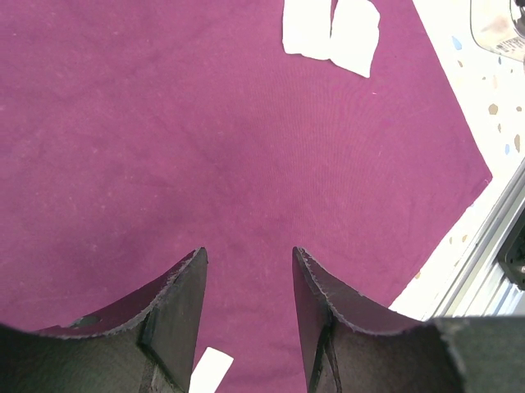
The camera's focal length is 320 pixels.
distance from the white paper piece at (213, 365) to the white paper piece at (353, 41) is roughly 12.2 in
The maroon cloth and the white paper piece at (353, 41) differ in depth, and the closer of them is the maroon cloth.
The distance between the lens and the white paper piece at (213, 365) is 9.7 in.
